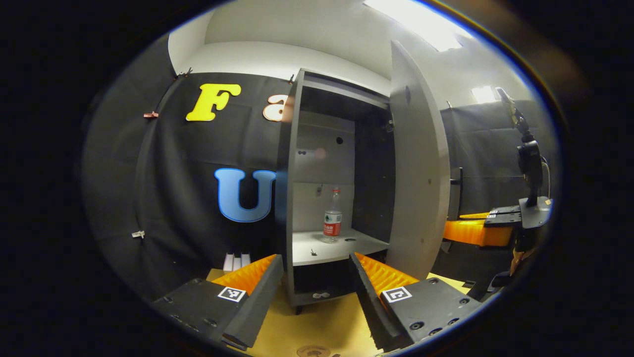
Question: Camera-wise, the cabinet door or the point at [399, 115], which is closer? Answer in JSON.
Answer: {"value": "cabinet door"}

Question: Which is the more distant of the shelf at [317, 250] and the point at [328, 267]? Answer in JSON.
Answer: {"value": "point at [328, 267]"}

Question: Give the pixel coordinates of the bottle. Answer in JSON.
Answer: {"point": [333, 218]}

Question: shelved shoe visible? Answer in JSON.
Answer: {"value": false}

